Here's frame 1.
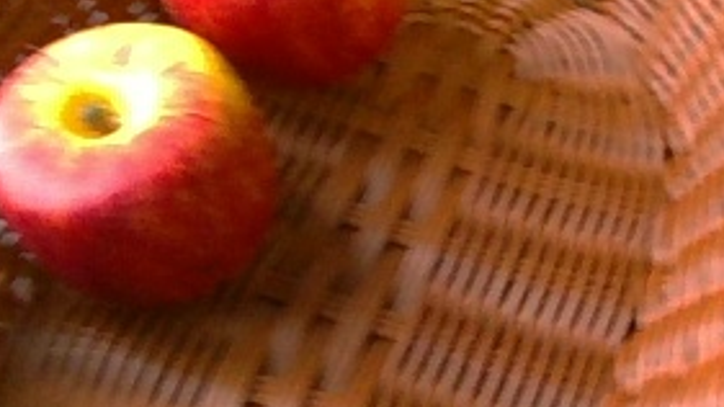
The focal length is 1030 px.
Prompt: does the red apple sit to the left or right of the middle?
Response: Left

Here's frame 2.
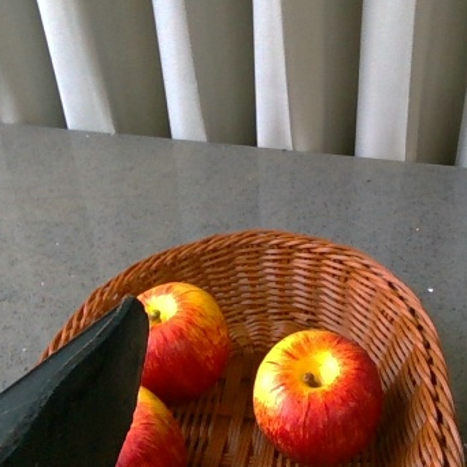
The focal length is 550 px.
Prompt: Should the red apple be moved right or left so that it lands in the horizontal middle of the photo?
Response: Left

